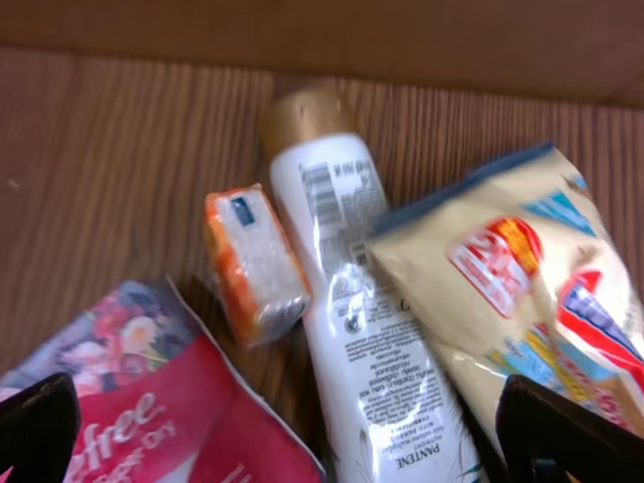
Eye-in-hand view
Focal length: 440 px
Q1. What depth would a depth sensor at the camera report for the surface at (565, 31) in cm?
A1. 21.2

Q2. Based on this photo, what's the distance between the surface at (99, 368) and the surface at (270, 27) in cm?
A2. 18.5

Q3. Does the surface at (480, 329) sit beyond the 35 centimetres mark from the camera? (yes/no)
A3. no

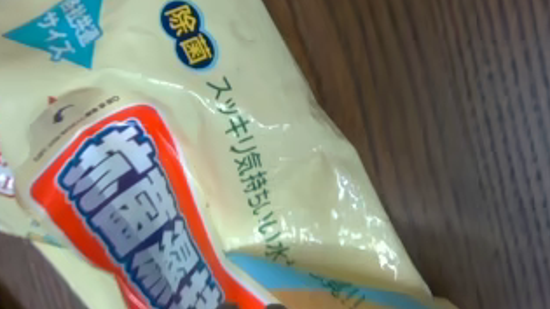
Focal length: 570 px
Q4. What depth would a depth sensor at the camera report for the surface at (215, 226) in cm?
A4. 17.2

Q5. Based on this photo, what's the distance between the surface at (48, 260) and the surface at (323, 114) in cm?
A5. 11.4

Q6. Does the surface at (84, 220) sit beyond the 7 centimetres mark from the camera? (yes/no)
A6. yes

